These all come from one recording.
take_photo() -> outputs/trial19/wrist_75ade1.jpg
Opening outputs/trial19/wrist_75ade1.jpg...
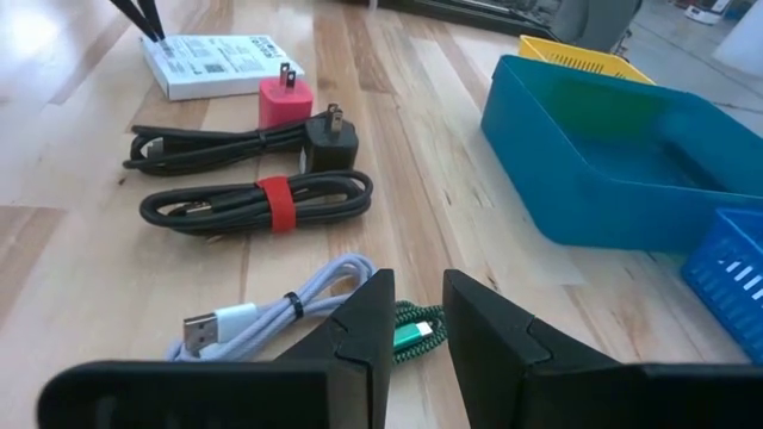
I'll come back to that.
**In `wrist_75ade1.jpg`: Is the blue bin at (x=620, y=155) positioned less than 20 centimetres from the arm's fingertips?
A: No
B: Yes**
A: No

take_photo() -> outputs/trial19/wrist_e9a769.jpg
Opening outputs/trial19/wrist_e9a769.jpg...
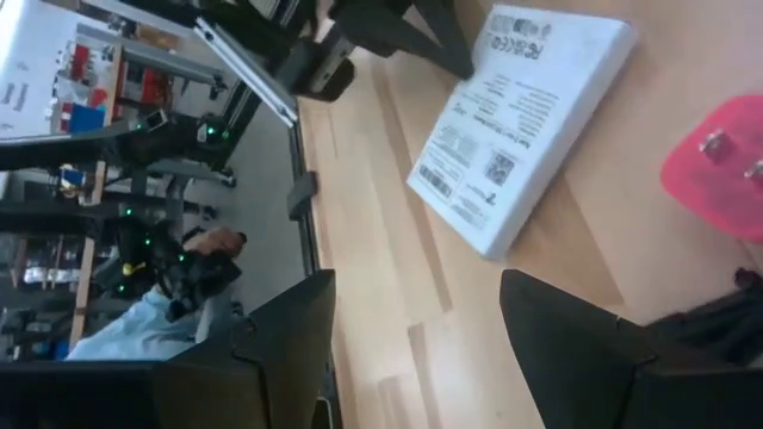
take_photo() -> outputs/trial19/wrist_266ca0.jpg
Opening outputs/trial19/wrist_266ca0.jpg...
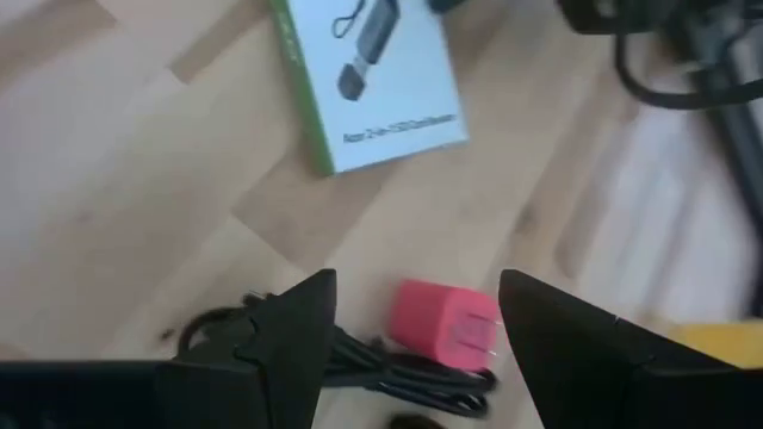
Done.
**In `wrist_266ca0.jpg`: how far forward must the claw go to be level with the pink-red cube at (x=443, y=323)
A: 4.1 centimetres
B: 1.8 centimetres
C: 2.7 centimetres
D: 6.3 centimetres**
A: 4.1 centimetres

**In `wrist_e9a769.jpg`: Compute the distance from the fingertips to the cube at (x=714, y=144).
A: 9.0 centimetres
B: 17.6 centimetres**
A: 9.0 centimetres

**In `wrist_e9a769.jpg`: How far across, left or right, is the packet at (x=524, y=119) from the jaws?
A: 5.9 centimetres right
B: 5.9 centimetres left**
A: 5.9 centimetres right

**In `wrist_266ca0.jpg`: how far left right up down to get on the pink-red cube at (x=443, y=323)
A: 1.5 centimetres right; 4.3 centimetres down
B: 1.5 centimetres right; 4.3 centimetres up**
A: 1.5 centimetres right; 4.3 centimetres down

